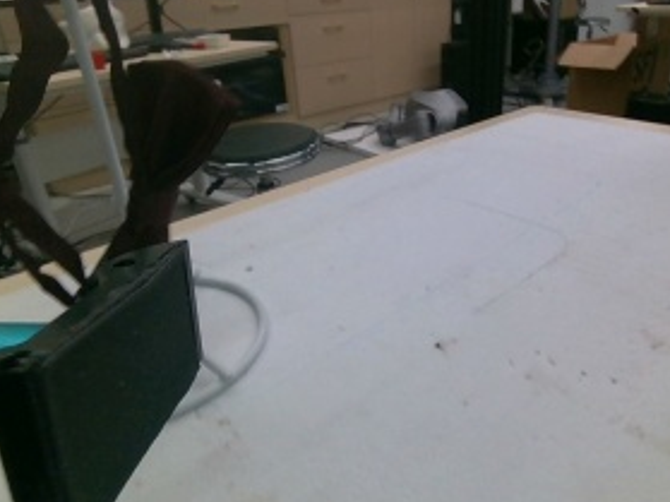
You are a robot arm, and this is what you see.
How far do you reckon the spot at (611,46) is from the spot at (615,296)? Measure in metres. Roughly is fine. Return JSON.
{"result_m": 2.17}
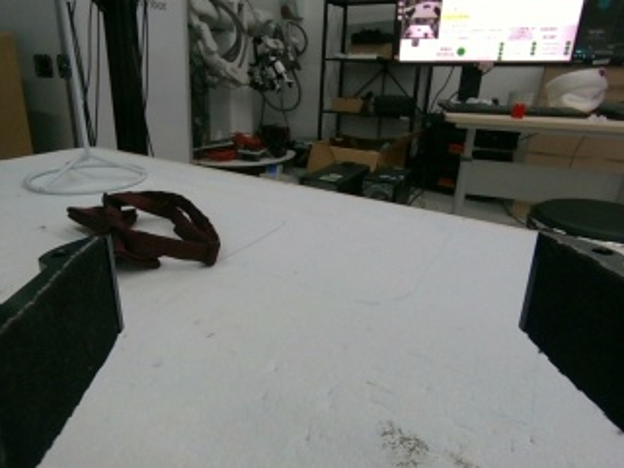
How far do you reckon the spot at (472,78) is from the spot at (404,320)? Measure in metres. Roughly is fine. Return JSON.
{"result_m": 1.71}
